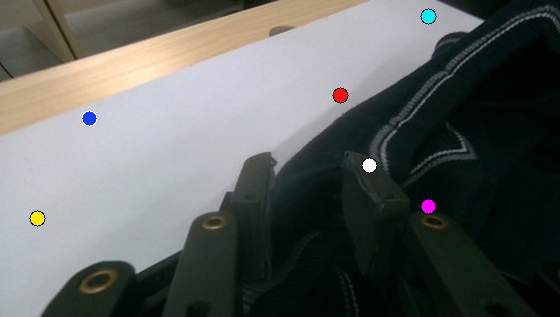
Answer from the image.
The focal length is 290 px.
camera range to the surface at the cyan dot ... 0.40 meters
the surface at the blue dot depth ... 0.22 meters
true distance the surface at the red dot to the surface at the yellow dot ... 0.24 meters
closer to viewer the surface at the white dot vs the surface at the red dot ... The surface at the white dot
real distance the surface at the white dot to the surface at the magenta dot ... 0.08 meters
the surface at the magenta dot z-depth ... 0.16 meters
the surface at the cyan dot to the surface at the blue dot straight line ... 0.44 meters
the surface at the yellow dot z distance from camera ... 0.17 meters
